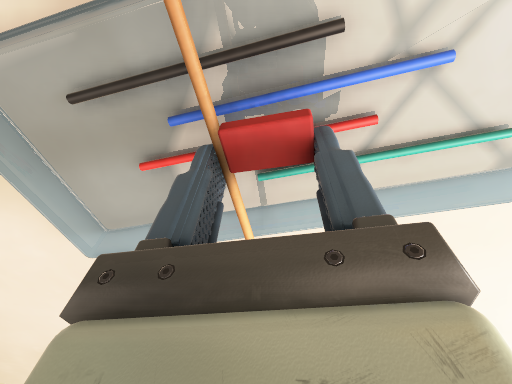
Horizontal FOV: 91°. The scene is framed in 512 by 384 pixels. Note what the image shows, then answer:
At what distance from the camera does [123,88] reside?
16.2 cm

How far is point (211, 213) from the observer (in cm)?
12.5

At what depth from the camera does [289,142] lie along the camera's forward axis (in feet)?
0.44

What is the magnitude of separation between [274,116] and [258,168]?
3.0cm

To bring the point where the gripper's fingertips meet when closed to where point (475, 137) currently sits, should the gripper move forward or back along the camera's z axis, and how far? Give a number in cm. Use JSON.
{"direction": "forward", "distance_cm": 2.2}

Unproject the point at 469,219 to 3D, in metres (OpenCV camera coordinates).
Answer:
(0.198, 0.025, 0.233)

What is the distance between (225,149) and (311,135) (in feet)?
0.15

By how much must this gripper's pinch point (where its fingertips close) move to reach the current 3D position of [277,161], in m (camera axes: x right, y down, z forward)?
(0.006, 0.004, -0.011)

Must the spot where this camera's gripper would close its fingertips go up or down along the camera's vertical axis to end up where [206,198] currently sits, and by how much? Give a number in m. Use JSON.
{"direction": "down", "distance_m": 0.025}

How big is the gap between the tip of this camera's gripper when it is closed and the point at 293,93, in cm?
4.5

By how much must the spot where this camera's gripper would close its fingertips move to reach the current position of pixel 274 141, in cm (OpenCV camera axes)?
(0.4, -0.5, -1.9)

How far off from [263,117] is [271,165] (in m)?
0.03

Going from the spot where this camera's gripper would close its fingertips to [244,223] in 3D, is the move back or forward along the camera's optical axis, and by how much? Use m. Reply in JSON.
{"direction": "forward", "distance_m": 0.028}

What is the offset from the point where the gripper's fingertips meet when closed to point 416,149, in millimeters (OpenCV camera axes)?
(109, -9, 29)

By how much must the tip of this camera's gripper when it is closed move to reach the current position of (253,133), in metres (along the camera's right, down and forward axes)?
(-0.007, -0.009, -0.021)

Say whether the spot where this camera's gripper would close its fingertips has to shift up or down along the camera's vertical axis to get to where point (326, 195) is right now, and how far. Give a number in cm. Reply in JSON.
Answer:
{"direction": "down", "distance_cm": 2.3}

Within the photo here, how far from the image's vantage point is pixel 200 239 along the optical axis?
0.358 feet

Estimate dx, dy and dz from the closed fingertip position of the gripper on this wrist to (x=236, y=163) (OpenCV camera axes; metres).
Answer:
(-0.017, 0.005, -0.008)

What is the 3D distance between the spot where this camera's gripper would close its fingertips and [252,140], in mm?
21

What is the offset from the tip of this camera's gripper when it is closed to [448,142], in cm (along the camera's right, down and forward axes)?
(13.0, -1.3, 2.5)
